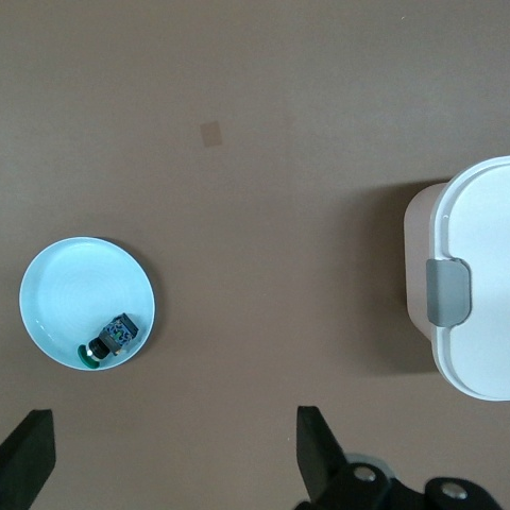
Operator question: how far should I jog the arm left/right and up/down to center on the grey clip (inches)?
Right 9.2 inches, then up 0.6 inches

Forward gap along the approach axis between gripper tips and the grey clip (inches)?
8.4 inches

